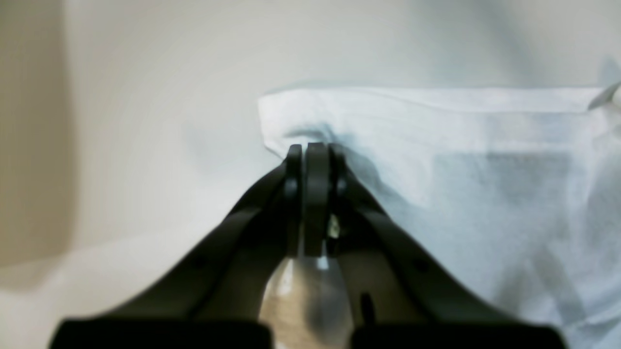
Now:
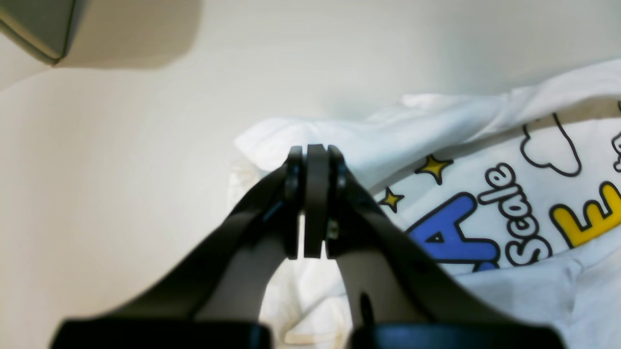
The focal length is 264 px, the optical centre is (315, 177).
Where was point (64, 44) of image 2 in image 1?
out of view
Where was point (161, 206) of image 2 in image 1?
out of view
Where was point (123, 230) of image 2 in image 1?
out of view
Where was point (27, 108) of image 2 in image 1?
out of view
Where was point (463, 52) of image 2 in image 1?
out of view
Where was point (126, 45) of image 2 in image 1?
out of view
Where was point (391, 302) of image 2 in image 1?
on the gripper
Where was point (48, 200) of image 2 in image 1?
out of view
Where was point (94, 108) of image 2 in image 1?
out of view
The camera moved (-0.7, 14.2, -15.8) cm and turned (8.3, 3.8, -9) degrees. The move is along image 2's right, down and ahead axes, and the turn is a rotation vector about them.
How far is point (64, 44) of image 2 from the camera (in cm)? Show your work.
Match in image 1: out of view, so can't triangulate
Estimated depth ~ 26.7 cm
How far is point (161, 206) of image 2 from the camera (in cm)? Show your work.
Match in image 1: out of view, so can't triangulate
Estimated depth ~ 23.6 cm
